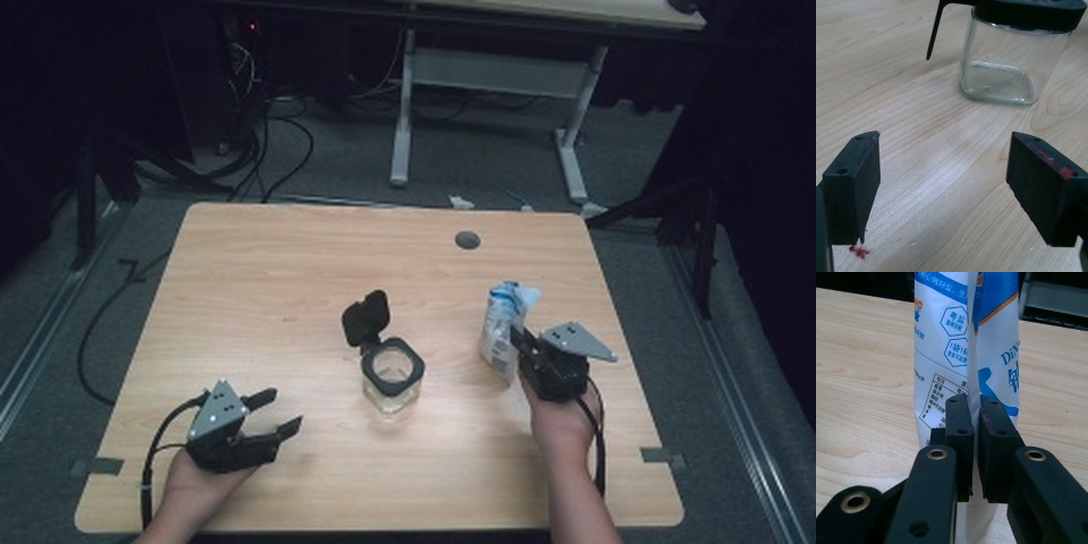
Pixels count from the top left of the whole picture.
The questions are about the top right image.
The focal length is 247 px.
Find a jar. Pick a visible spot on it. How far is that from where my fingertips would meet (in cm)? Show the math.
Where the fingertips would meet: pixel (941, 152), depth ≈ 11.4 cm
Jar: pixel (1003, 65), depth ≈ 18.9 cm
Ahead = object depth - fingertip depth = 18.9 - 11.4 = 7.5 cm
Right of the fingertips ≈ 5.4 cm
Down from the fingertips ≈ -6.2 cm
Total distance = √(ahead² + right² + down²) = √(7.5² + 5.4² + (-6.2)²) = 11.1 cm
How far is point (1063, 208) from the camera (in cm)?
6.9
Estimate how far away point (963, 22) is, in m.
0.345
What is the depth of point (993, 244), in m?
0.129
